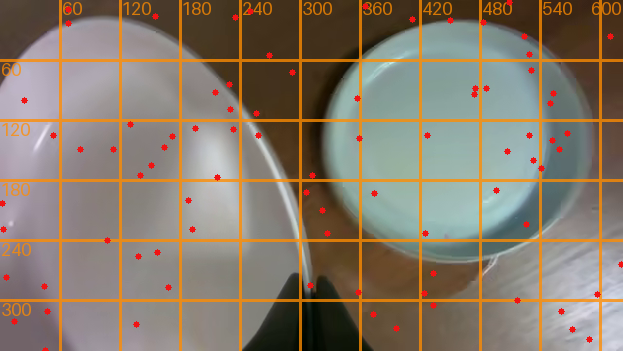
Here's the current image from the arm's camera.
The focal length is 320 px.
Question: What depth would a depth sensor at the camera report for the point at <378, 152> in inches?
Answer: 10.7

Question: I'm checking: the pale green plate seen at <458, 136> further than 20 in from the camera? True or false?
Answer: false

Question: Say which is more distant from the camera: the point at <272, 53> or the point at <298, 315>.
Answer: point at <272, 53>

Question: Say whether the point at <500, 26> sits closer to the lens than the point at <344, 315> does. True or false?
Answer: false

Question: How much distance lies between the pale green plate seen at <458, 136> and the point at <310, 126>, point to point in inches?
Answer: 5.0

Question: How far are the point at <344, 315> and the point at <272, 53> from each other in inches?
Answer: 11.1

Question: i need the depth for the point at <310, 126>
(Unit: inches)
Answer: 11.3

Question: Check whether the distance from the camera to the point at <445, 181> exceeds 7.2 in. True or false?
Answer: true

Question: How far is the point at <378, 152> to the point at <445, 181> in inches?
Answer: 2.3

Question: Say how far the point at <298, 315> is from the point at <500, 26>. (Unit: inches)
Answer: 12.0

